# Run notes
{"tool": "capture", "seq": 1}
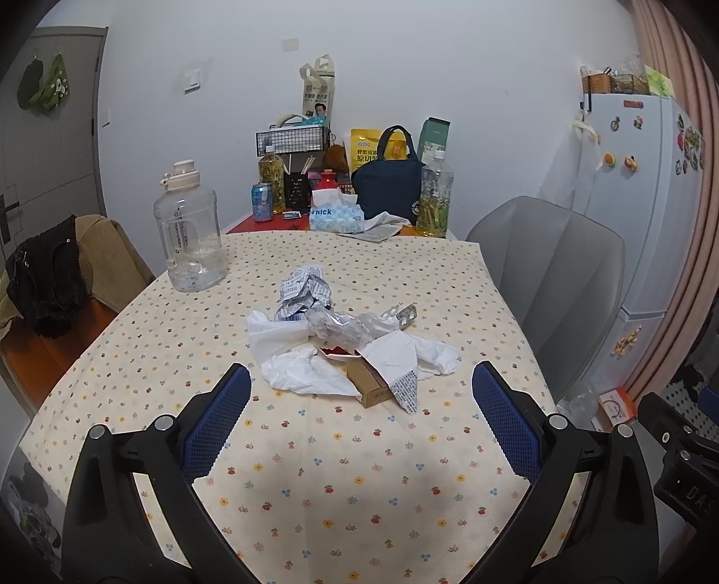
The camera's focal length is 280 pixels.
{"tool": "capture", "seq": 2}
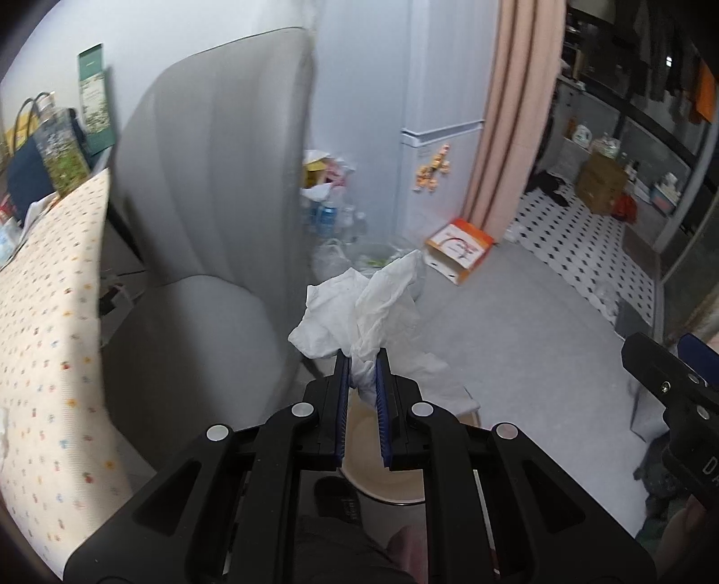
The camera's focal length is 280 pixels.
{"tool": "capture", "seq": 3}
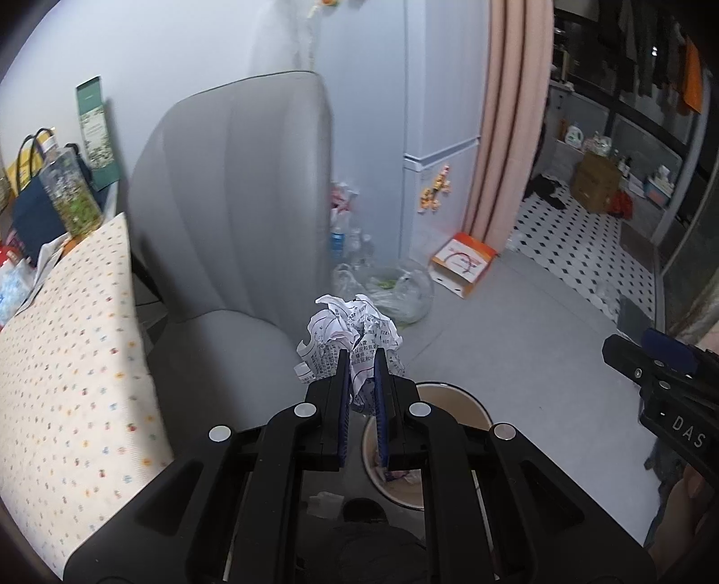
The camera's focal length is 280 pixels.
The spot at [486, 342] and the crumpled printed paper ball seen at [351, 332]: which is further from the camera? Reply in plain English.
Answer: The spot at [486, 342], it's more distant.
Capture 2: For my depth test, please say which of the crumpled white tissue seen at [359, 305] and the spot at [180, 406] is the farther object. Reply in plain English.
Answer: The spot at [180, 406] sits farther back.
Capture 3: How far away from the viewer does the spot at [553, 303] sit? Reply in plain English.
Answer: Its depth is about 107.8cm.
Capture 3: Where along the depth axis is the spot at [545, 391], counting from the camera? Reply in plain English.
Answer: It's roughly 82.1cm from the lens.
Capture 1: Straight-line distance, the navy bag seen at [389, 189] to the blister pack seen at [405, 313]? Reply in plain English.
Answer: Around 49.6cm, point to point.
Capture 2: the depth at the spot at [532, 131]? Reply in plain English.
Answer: The depth is 74.0cm.
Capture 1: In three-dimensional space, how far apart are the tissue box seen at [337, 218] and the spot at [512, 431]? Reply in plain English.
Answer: approx 64.7cm
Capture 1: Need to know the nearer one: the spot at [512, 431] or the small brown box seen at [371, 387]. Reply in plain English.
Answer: The spot at [512, 431] is nearer.
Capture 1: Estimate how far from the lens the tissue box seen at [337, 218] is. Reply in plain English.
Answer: The camera is 67.1cm from the tissue box seen at [337, 218].
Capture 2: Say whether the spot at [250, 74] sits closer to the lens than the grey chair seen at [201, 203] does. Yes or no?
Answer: Yes
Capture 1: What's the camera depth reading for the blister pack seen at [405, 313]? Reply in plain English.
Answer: That's 35.8cm.
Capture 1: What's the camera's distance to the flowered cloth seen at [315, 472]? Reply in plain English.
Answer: Roughly 19.6cm.
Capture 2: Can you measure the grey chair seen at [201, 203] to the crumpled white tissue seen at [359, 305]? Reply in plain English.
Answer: It comes to 44.6cm.
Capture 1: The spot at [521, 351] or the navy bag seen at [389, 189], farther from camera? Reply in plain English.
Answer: The more distant is the navy bag seen at [389, 189].
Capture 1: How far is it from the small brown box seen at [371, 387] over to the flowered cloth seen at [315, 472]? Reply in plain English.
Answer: Estimated: 9.8cm.
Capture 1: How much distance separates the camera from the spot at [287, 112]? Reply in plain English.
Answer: It's about 90.9cm away.
